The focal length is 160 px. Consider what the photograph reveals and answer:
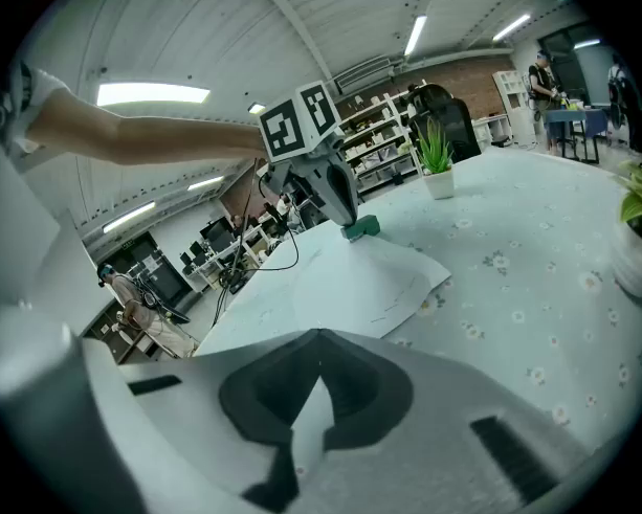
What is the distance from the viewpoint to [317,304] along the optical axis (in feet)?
0.61

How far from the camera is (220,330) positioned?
25.1 cm

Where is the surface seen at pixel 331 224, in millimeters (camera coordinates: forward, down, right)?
(440, -92, 30)

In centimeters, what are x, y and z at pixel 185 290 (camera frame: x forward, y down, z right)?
(384.9, 104.0, -405.6)

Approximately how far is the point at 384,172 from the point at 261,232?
3180 millimetres

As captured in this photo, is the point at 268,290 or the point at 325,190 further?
the point at 268,290

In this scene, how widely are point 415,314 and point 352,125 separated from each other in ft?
14.74

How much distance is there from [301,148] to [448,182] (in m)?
0.24

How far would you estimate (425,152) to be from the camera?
0.664ft

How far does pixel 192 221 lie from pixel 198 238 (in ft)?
2.09

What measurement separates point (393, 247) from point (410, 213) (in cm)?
10.1

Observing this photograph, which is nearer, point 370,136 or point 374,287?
point 374,287

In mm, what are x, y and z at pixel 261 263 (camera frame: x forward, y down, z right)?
(2676, 114, -1050)

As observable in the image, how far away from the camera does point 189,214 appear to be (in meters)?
4.34

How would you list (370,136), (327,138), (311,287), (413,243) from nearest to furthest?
(327,138) → (413,243) → (311,287) → (370,136)

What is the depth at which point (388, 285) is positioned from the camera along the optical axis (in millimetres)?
153

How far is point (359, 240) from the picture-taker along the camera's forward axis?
0.874 feet

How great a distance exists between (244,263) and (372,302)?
3614 mm

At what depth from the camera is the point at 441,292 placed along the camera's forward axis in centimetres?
11.2

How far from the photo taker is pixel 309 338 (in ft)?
0.32

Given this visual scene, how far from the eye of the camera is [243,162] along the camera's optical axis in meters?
4.40

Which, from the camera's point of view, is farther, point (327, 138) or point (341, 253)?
point (341, 253)

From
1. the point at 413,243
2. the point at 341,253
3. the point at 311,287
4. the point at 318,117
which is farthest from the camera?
the point at 341,253
